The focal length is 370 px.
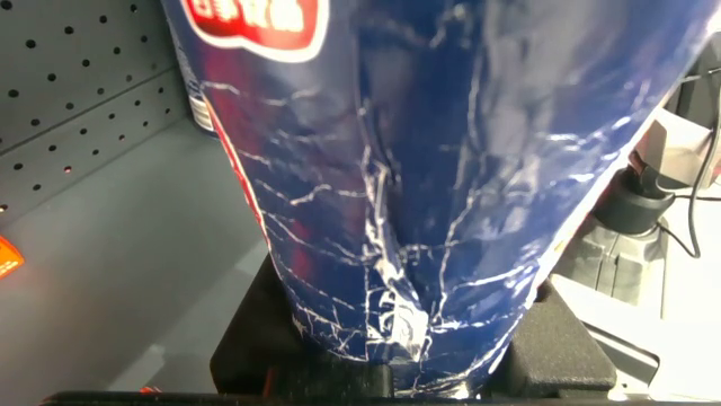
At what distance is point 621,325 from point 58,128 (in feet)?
1.868

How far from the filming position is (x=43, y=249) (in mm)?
254

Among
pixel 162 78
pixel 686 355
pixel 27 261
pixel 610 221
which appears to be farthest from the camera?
pixel 610 221

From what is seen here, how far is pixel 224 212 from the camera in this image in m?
0.307

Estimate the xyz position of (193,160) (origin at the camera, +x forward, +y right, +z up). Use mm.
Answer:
(332, -151, 43)

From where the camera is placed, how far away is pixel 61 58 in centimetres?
24.7

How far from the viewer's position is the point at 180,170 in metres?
0.322

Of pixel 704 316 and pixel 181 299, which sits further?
pixel 704 316

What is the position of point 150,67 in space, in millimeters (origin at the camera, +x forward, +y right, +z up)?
(305, -175, 118)

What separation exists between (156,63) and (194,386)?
0.839 ft

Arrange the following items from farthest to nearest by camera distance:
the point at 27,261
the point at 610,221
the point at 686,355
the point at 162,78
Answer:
the point at 610,221 → the point at 686,355 → the point at 162,78 → the point at 27,261

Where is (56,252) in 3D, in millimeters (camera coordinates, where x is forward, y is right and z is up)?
(255, -212, -31)

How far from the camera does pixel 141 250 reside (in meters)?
0.269

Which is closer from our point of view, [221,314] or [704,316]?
[221,314]

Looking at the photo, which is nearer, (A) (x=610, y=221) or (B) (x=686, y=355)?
(B) (x=686, y=355)

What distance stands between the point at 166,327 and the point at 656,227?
57.9 cm

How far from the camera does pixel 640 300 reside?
0.437 meters

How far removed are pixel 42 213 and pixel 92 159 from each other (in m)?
0.055

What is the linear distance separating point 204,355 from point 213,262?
6.9 cm

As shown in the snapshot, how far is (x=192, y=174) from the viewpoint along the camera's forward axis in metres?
0.323

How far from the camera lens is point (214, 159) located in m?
0.339

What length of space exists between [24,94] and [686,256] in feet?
2.354

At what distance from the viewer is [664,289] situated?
0.449 meters
